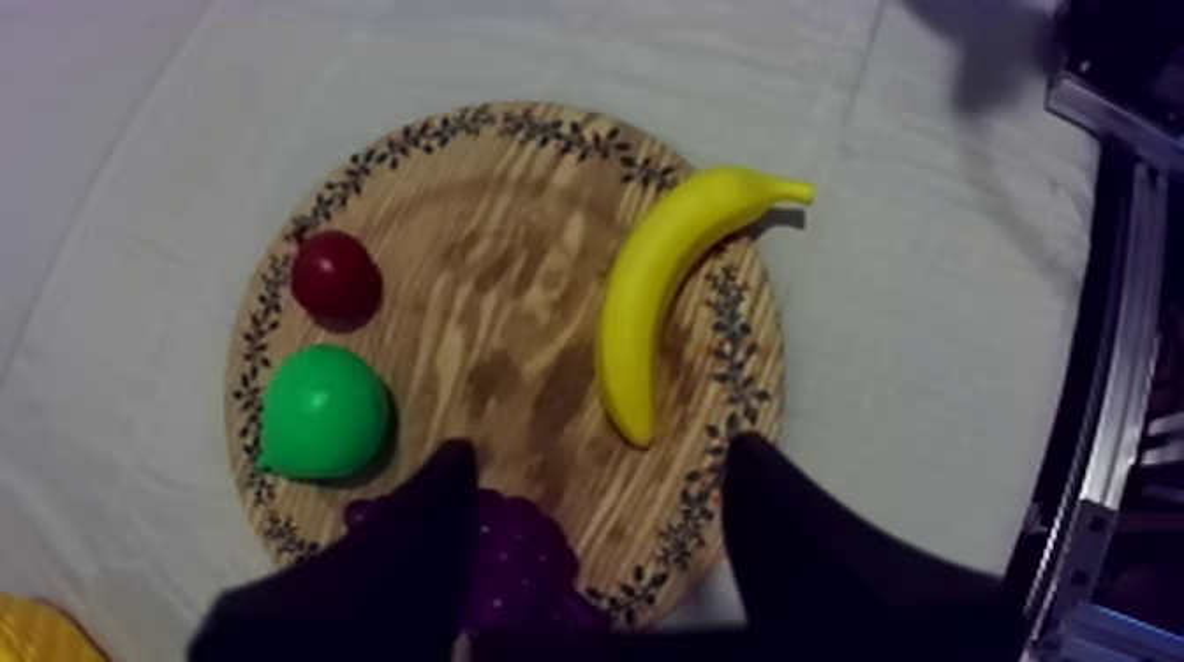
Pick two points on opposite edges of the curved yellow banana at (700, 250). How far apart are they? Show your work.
Actual size ≈ 13.8 cm
Opposite edges: (601, 392), (757, 171)
Size in the image = √((757 - 601)² + (392 - 171)²) = 271 px
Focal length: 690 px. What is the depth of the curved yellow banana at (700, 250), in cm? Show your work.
Distance from the camera = focal length × actual size / size in the image = 690 × 13.8 / 271 = 35.1 cm
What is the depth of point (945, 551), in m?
0.29
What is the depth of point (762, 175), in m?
0.34
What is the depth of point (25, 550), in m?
0.40
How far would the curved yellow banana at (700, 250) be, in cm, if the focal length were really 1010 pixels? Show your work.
Distance from the camera = focal length × actual size / size in the image = 1010 × 13.8 / 271 = 51.4 cm
